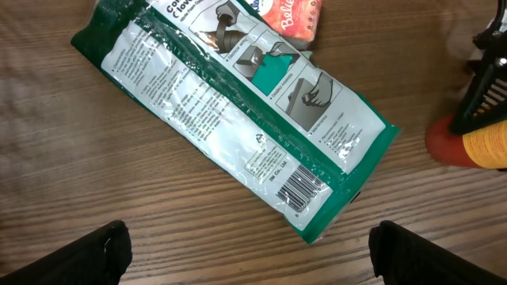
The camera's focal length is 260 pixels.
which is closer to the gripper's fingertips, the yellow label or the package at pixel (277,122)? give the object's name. the package
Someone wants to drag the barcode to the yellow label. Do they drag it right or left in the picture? right
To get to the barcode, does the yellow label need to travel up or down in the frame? down
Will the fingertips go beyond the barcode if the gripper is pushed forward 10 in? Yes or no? yes
